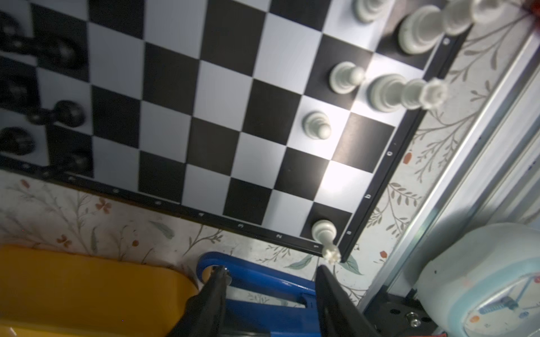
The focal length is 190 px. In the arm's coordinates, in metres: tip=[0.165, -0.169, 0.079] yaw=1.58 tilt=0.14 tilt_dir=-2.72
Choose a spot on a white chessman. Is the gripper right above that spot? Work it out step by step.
White chessman: at (392, 94)
Spot straight below the gripper: (272, 213)
Gap right in the picture ≈ 0.066 m
Gap up in the picture ≈ 0.081 m
Picture right, in the arm's axes = (cos(yaw), sin(yaw)) = (cos(1.58), sin(1.58)) = (-0.009, 1.000)
Picture up, in the arm's axes = (-sin(yaw), cos(yaw)) = (-1.000, -0.009)
Move = gap right × picture right + gap up × picture up = 0.066 × (-0.009, 1.000) + 0.081 × (-1.000, -0.009) = (-0.082, 0.065) m
Goal = tip + move = (0.165, -0.169) + (-0.082, 0.065) = (0.083, -0.104) m
Length of the move = √((-0.082)² + 0.065²) = 0.105 m
Lined up (within 0.02 m)? 0.105 ≥ 0.02, so no
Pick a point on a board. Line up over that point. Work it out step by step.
Board: at (197, 86)
Spot straight below the gripper: (272, 213)
Gap right in the picture ≈ -0.045 m
Gap up in the picture ≈ 0.085 m
Picture right, in the arm's axes = (cos(yaw), sin(yaw)) = (cos(1.58), sin(1.58)) = (-0.009, 1.000)
Picture up, in the arm's axes = (-sin(yaw), cos(yaw)) = (-1.000, -0.009)
Move = gap right × picture right + gap up × picture up = -0.045 × (-0.009, 1.000) + 0.085 × (-1.000, -0.009) = (-0.085, -0.046) m
Goal = tip + move = (0.165, -0.169) + (-0.085, -0.046) = (0.080, -0.215) m
Length of the move = √((-0.085)² + (-0.046)²) = 0.097 m
Lined up to begin with (within 0.02 m)? 0.097 ≥ 0.02, so no
